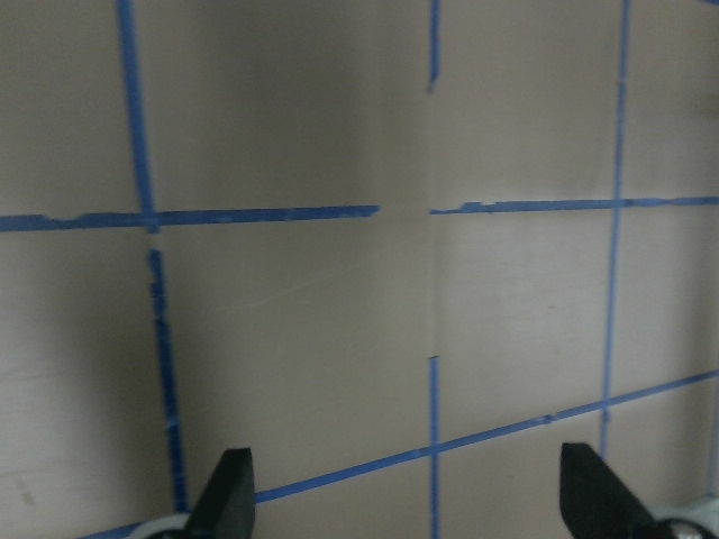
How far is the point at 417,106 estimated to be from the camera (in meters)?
0.441

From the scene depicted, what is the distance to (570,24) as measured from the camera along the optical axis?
0.486 m

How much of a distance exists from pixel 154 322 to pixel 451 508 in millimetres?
348

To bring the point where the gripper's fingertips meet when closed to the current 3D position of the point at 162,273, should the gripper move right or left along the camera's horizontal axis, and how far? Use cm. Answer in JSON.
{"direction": "left", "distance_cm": 16.3}

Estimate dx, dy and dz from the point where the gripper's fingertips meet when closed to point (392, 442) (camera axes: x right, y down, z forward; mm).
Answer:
(15, 106, 329)

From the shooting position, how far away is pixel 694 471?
671mm

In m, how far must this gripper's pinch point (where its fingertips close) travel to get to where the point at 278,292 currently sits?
0.278

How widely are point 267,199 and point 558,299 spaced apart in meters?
0.317

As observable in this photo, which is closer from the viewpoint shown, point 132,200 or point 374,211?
point 132,200

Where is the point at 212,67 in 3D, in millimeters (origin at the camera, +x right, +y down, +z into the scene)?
(-110, -146, 377)

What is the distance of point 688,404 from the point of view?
64.3 centimetres

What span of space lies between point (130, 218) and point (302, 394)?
7.82 inches

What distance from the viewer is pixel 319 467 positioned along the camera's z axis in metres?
0.464

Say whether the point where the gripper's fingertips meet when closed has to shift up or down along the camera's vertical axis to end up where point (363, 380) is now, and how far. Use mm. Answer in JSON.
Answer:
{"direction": "down", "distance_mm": 42}

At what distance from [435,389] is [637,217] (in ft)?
0.951

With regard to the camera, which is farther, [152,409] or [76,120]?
[152,409]

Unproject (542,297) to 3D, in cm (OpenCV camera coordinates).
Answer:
(18.0, 2.9, 52.7)

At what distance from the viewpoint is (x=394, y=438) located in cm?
48.9

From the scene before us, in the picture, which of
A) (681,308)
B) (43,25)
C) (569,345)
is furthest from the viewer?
(681,308)

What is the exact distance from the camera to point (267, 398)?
17.15 inches

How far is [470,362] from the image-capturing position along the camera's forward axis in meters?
0.507

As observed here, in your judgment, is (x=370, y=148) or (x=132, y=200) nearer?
(x=132, y=200)

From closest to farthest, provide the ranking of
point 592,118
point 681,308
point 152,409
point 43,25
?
point 43,25
point 152,409
point 592,118
point 681,308

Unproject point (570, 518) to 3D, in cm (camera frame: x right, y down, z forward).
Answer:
(5.6, 6.8, 14.1)

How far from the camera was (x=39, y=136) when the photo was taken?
0.345m

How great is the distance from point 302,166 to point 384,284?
12.5 cm

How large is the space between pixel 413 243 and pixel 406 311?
63 millimetres
